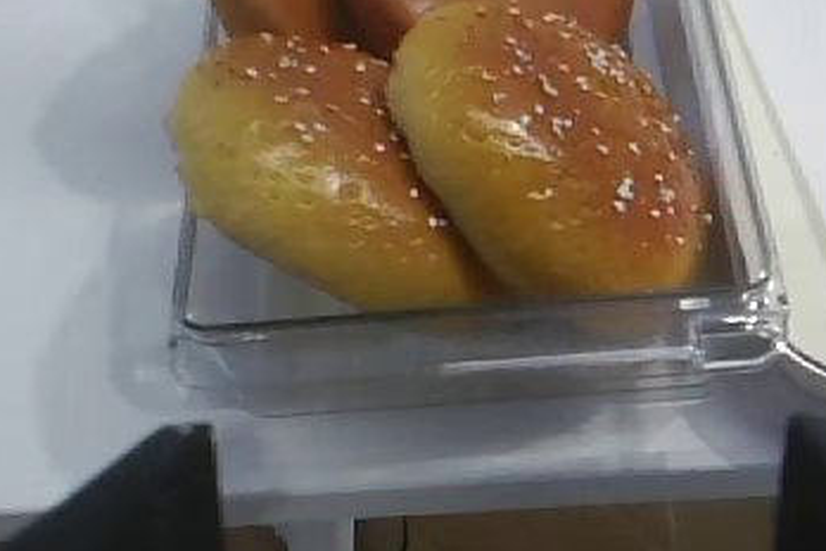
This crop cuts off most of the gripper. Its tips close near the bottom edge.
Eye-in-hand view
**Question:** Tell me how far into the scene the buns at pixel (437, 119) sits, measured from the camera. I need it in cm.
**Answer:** 24.7 cm

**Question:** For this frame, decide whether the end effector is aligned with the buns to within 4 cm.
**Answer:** yes

